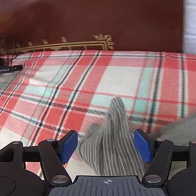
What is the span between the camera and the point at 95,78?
331mm

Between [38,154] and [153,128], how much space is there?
0.192m

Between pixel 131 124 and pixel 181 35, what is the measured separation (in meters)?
0.235

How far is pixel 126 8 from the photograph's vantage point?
0.962ft

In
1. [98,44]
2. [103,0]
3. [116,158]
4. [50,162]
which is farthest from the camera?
[98,44]

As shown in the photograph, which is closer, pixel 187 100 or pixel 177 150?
pixel 177 150

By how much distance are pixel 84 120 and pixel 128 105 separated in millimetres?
81

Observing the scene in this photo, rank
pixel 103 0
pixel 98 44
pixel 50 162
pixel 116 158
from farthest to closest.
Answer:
1. pixel 98 44
2. pixel 103 0
3. pixel 116 158
4. pixel 50 162

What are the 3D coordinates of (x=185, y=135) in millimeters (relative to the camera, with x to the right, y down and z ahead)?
(129, 57, 202)

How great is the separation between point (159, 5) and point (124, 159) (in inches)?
11.71

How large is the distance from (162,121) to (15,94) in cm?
34.7

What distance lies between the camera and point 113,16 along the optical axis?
0.311 metres

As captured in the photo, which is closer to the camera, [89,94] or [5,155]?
[5,155]

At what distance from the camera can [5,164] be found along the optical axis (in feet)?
0.208

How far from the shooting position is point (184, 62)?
0.303 m

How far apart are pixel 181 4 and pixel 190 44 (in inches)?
3.99

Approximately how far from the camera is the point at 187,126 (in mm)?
210

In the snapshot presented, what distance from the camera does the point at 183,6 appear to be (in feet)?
0.818

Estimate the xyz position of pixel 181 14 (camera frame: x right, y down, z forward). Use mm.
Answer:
(174, -175, 263)

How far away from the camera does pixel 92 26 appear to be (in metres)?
0.342

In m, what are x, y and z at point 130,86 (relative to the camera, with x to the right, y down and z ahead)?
(0.062, -0.023, 0.296)

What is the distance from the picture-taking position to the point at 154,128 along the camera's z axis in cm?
23.2

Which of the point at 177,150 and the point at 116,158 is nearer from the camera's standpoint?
the point at 177,150
